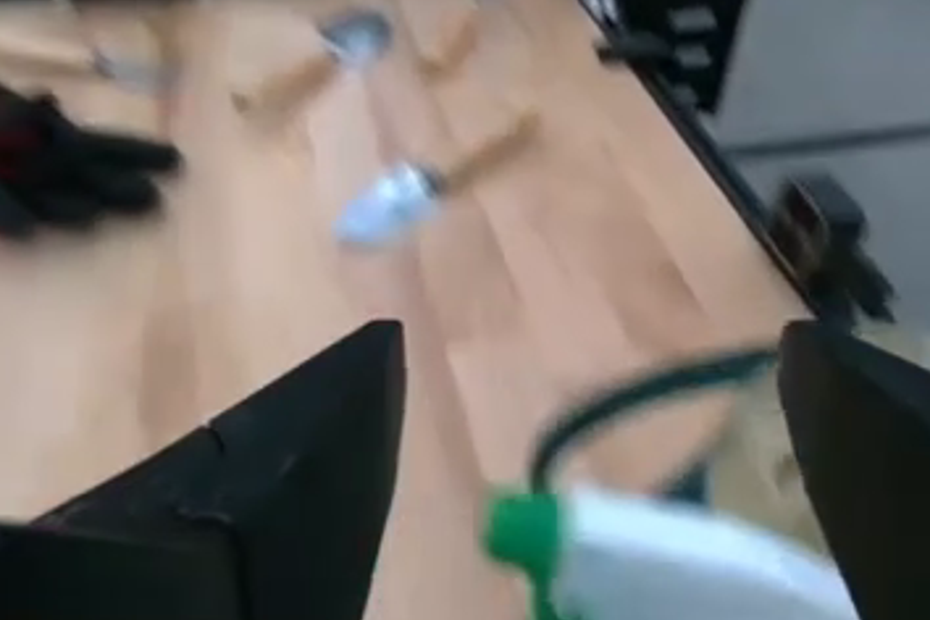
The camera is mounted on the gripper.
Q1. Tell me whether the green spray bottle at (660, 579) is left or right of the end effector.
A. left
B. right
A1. B.

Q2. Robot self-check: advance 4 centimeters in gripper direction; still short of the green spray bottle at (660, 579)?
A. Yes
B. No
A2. B.

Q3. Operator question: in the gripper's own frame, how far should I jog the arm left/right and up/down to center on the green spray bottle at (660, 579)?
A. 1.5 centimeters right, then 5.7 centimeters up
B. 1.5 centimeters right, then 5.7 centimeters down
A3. B.

